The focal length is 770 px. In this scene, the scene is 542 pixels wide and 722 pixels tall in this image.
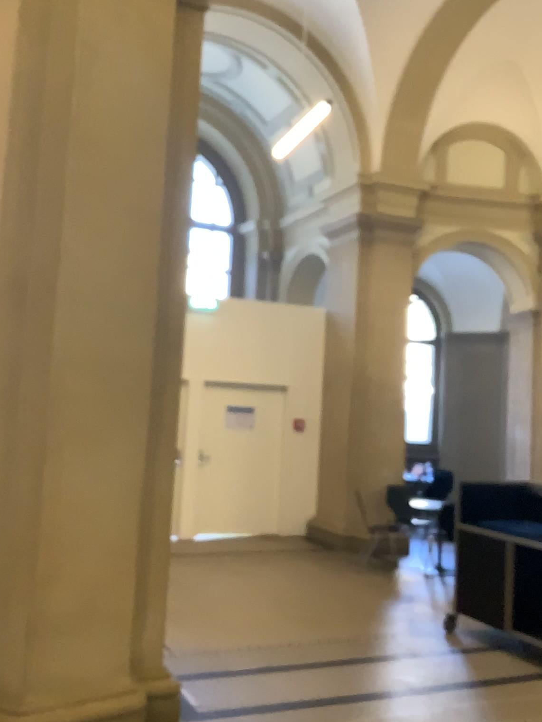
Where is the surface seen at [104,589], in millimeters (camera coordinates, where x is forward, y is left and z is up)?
(3905, 831, -1139)

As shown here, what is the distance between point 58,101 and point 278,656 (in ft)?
11.7

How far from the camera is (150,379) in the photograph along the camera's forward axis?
13.2ft

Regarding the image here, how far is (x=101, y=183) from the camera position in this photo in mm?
3911

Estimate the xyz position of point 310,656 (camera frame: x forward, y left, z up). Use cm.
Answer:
(503, -26, -191)

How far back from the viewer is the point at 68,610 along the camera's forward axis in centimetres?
378

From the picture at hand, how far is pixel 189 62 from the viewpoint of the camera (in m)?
4.33

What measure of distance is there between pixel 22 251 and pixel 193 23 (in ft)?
5.63

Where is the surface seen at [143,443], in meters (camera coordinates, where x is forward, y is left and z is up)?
(4.04, 0.66, -0.43)

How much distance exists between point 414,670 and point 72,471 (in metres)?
2.60

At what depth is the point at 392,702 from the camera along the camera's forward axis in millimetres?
4410

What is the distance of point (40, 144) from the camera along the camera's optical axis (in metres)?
3.79

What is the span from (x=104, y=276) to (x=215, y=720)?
7.81ft

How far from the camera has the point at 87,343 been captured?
12.7ft

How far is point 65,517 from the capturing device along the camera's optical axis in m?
3.78

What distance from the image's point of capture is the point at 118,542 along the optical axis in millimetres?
3973
